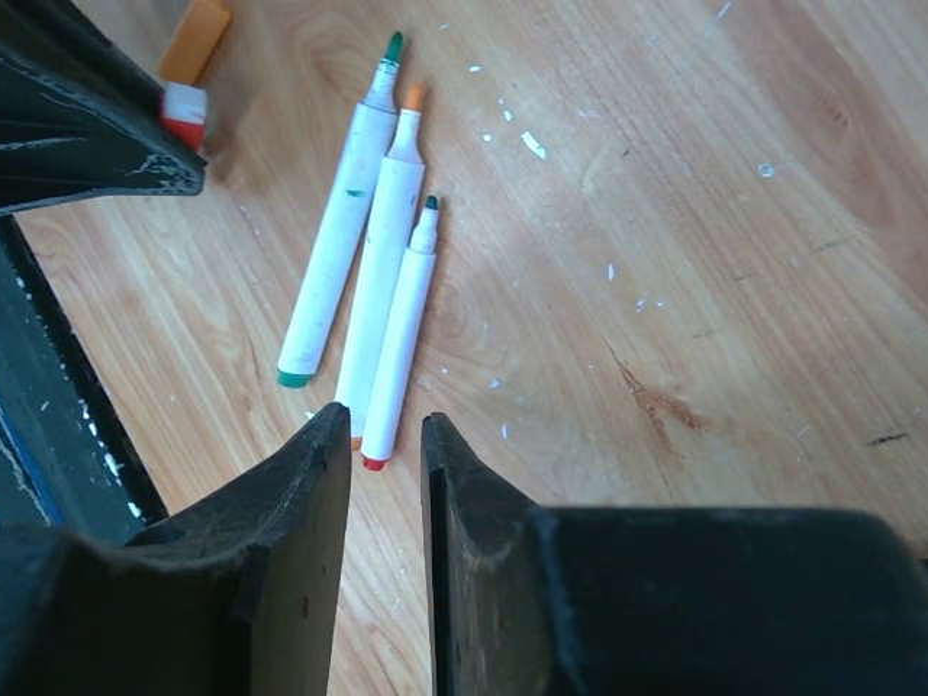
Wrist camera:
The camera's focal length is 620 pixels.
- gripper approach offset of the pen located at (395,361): 3.3cm
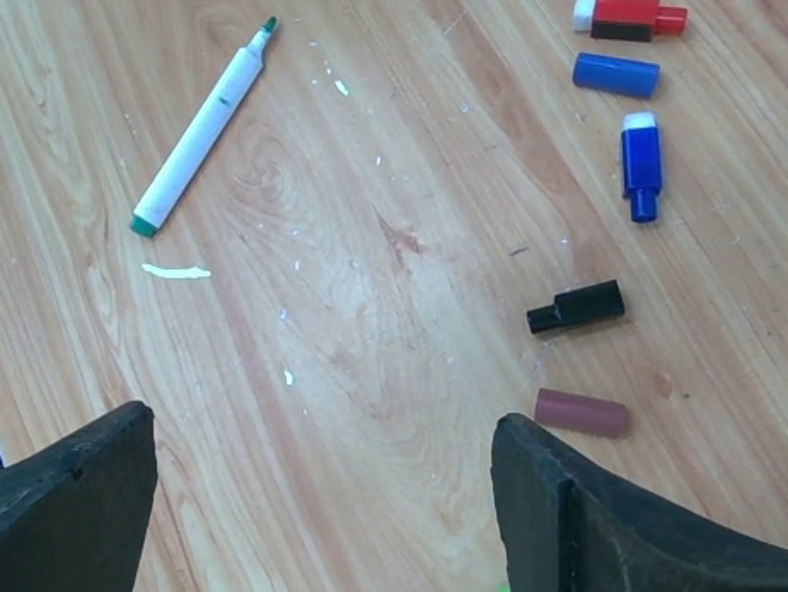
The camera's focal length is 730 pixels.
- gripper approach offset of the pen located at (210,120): 19.5cm
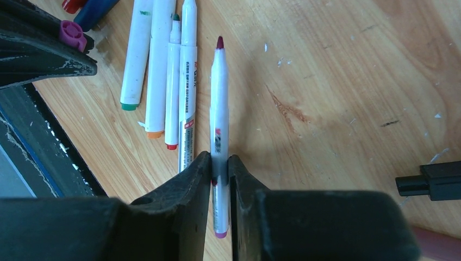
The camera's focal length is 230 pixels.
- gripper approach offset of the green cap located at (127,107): 3.6cm
